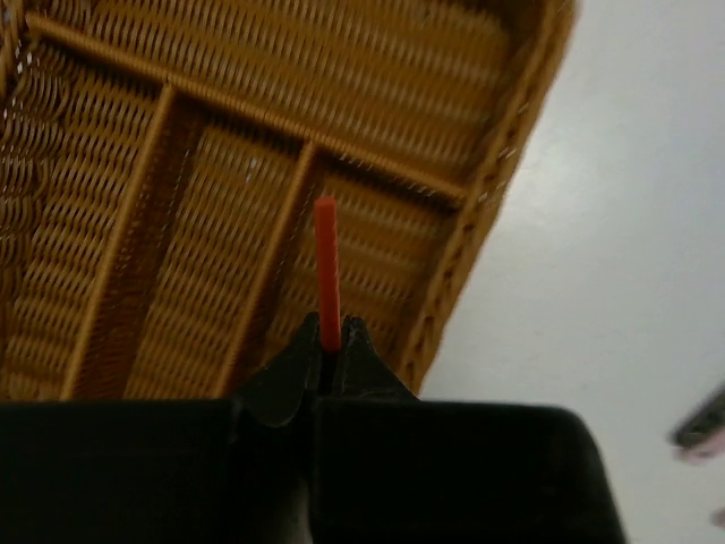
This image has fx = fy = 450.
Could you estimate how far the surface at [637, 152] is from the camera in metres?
0.274

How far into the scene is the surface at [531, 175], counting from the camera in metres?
0.282

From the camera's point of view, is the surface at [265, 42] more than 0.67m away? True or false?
false

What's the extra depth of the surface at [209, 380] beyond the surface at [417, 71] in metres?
0.042

